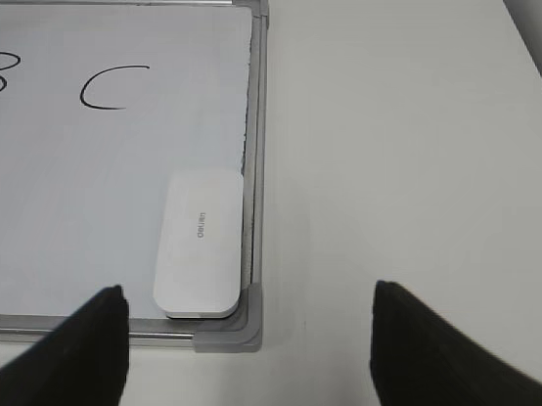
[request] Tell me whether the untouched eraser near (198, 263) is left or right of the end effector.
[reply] Left
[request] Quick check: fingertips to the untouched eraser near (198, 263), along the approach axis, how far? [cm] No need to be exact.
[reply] About 20 cm
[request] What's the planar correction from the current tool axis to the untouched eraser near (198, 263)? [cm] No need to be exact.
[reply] 3 cm left, 10 cm down
